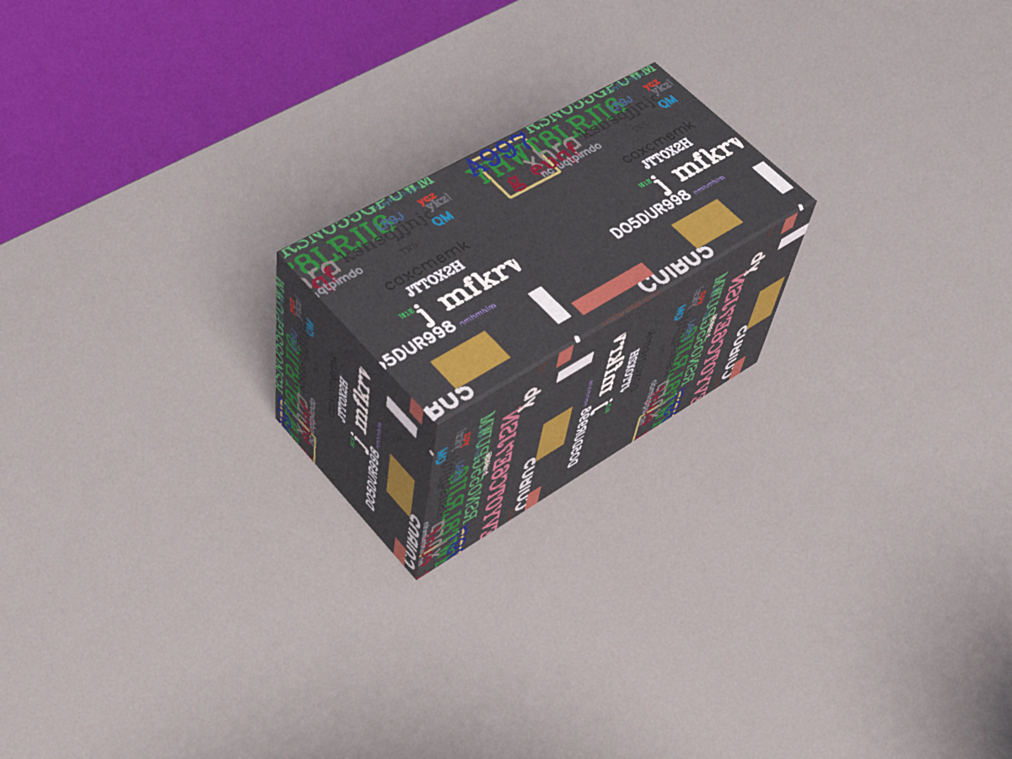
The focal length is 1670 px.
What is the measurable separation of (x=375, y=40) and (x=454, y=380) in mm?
1229

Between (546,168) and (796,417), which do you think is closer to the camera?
(546,168)

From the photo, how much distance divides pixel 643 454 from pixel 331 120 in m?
0.157

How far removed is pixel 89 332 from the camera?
1.565 ft

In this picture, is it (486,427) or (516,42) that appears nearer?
(486,427)

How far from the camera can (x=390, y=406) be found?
0.400 m

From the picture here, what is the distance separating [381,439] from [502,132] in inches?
6.53

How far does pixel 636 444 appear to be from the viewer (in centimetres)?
47.5

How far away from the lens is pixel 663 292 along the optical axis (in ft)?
1.369

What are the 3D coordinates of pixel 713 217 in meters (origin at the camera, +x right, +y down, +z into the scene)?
(0.054, -0.042, 0.434)

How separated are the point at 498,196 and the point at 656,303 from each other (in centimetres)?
4.9

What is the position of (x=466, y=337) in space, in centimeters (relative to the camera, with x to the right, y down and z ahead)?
(-0.9, -1.0, 40.0)

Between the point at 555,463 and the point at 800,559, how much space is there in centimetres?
7.3

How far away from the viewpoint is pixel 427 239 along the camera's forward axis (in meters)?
0.418

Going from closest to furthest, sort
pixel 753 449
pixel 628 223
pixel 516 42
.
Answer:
1. pixel 628 223
2. pixel 753 449
3. pixel 516 42

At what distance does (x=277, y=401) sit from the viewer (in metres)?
0.458

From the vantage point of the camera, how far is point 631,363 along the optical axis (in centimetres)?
43.5

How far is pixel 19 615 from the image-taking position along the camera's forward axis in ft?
1.379

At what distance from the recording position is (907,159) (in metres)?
0.560

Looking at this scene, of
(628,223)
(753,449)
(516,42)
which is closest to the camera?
(628,223)

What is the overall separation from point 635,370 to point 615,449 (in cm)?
3.7

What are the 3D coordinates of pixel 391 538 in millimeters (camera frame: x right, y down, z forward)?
(-30, 42, 438)

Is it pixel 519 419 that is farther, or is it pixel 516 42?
pixel 516 42
